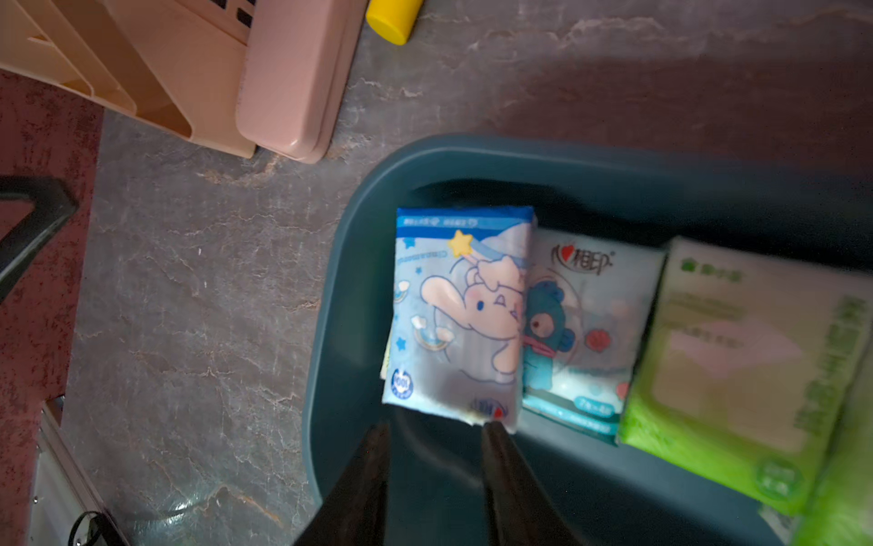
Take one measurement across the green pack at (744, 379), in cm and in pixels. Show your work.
Actual span ≈ 7.0 cm
Opposite edges: (716, 481), (779, 258)
Span in pixels = √((779 - 716)² + (481 - 258)²) = 232 px
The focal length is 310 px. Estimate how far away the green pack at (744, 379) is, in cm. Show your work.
Depth = focal length · actual span / span in pixels = 310 · 7.0 / 232 = 9.4 cm
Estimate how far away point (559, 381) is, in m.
0.121
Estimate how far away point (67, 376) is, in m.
0.417
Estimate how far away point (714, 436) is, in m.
0.101
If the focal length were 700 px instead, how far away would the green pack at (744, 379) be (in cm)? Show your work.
Depth = focal length · actual span / span in pixels = 700 · 7.0 / 232 = 21.1 cm
